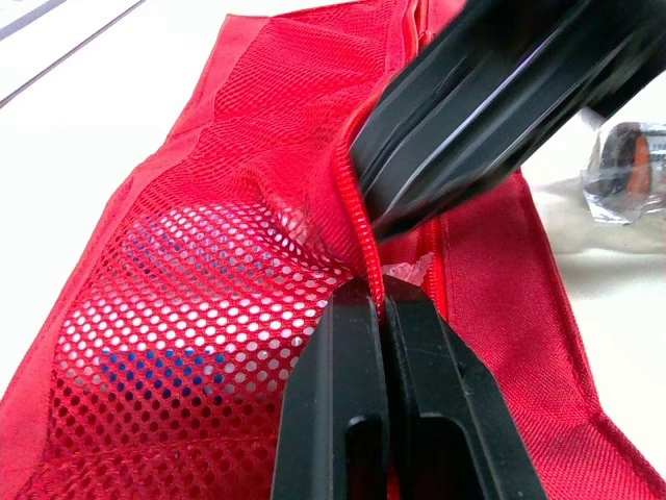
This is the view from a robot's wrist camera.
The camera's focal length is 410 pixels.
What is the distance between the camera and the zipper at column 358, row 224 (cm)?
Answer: 8.7 centimetres.
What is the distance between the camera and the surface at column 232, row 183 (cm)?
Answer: 14.2 centimetres.
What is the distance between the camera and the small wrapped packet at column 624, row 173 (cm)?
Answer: 15.0 centimetres.
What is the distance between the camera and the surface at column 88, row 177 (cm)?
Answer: 22.7 centimetres.
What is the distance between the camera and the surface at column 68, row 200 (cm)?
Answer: 21.6 centimetres.
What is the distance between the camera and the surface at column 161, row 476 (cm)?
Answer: 9.1 centimetres.
